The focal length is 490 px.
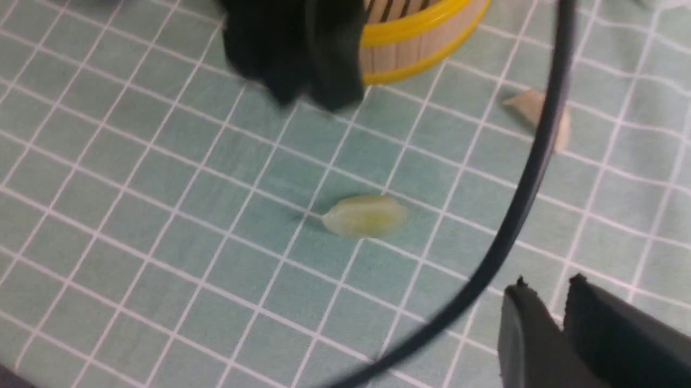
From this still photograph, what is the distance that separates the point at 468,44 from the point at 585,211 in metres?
0.16

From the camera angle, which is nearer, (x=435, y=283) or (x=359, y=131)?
(x=435, y=283)

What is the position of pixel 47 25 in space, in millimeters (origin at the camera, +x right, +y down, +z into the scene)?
(-274, -158, 436)

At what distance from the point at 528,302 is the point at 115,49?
432 millimetres

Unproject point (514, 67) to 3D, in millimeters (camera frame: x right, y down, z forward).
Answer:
(128, -110, 397)

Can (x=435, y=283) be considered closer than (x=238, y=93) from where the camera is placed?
Yes

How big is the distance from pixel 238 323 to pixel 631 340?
304 millimetres

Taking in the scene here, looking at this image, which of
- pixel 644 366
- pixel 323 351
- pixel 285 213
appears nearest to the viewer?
pixel 644 366

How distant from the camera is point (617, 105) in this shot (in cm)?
38.2

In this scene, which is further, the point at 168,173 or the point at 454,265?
the point at 168,173

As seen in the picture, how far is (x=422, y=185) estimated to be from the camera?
1.230 ft

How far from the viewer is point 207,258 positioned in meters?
0.37

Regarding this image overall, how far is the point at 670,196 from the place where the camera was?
1.180 feet

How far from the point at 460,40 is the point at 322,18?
23.7cm

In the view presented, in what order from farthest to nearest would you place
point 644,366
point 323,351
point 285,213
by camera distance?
point 285,213
point 323,351
point 644,366

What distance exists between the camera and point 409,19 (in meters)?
0.34

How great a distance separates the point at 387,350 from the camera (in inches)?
13.46

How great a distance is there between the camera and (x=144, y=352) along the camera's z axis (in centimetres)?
35.1

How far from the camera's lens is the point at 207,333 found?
352 millimetres

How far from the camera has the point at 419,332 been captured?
13.53 inches

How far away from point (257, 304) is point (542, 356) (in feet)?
0.96

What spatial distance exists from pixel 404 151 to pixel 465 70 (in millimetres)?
86

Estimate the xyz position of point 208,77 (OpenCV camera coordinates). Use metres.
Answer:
(-0.123, -0.106, 0.411)
